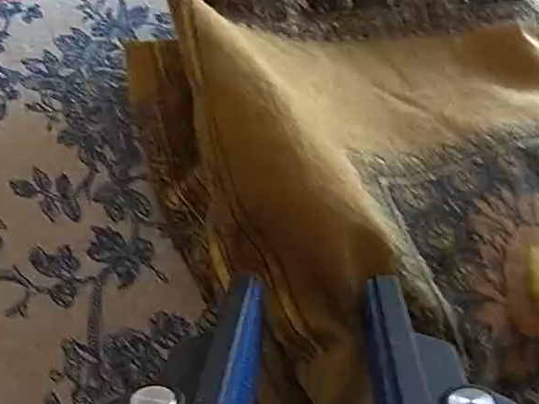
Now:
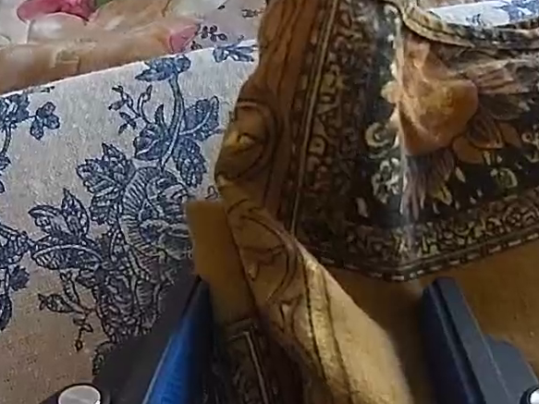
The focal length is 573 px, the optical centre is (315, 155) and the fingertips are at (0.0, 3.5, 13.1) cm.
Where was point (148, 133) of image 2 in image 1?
[101, 23]
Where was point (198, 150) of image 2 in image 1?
[133, 33]
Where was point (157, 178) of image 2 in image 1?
[105, 46]
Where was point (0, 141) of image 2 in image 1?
[1, 24]
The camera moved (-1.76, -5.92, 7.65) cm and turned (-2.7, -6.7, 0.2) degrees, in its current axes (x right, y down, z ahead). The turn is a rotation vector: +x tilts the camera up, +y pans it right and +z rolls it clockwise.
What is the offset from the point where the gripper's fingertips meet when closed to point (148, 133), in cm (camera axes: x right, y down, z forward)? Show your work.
Same point in image 1: (101, 23)
Lens distortion: too large to triangulate
Estimated depth: about 14.9 cm
Right of the camera: about -4.5 cm
Down from the camera: about -0.6 cm
Offset = (right, down, depth) - fingertips = (-4.5, -0.6, 14.9) - (0.0, 3.5, 13.1) = (-4.5, -4.1, 1.8) cm
Would the fingertips close on that exact spot? no
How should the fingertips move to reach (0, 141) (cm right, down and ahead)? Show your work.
Same point in image 1: (1, 24)
Lens distortion: too large to triangulate
Estimated depth: about 14.0 cm
Right of the camera: about -8.6 cm
Down from the camera: about -0.4 cm
Offset = (right, down, depth) - fingertips = (-8.6, -0.4, 14.0) - (0.0, 3.5, 13.1) = (-8.6, -3.9, 0.9) cm
Would the fingertips close on that exact spot? no
